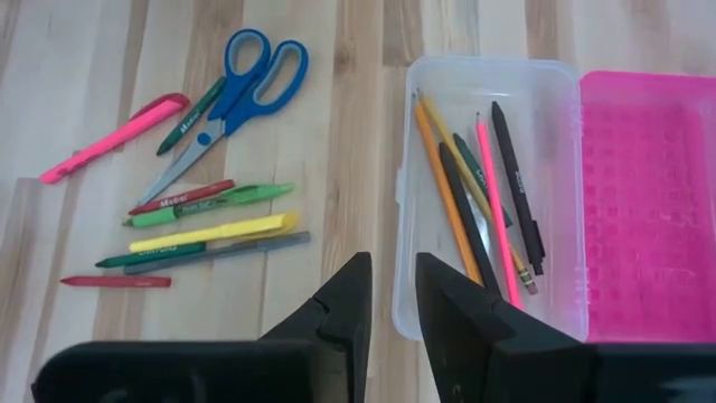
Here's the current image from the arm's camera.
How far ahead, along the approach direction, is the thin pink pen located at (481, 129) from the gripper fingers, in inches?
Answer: About 8.2 inches.
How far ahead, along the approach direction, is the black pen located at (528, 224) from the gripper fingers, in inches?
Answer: About 6.4 inches.
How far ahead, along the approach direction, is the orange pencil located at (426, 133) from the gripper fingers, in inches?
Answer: About 8.2 inches.
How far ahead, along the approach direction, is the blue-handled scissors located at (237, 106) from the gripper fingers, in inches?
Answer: About 8.8 inches.
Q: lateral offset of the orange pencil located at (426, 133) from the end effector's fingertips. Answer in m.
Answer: 0.046 meters to the right.
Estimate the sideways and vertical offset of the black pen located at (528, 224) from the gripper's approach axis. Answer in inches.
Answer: 4.8 inches to the right, 2.3 inches down.
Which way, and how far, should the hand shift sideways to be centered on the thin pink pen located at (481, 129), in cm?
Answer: 9.1 centimeters to the right.
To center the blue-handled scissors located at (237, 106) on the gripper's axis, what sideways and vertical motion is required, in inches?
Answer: 4.5 inches to the left, 1.0 inches up.
